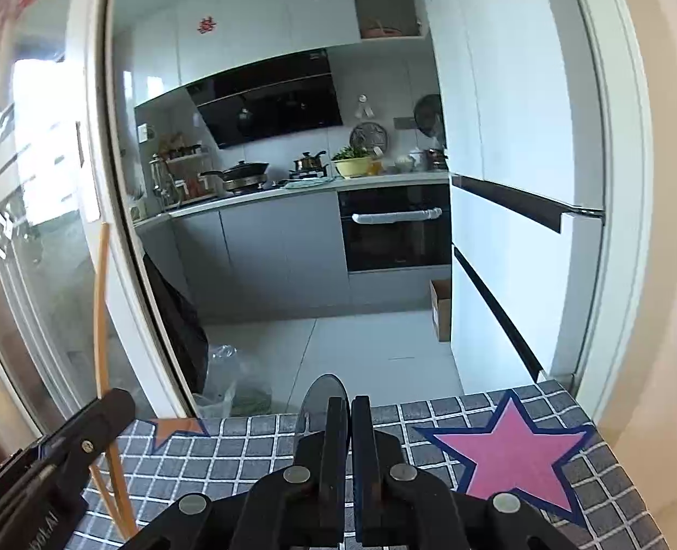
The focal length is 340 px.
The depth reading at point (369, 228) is 1.78 meters.
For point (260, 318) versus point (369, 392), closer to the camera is point (369, 392).
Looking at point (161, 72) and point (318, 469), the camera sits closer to point (318, 469).
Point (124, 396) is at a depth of 0.13 meters.
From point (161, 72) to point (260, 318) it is 1.81 meters.
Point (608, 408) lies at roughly 0.30 meters from the camera.
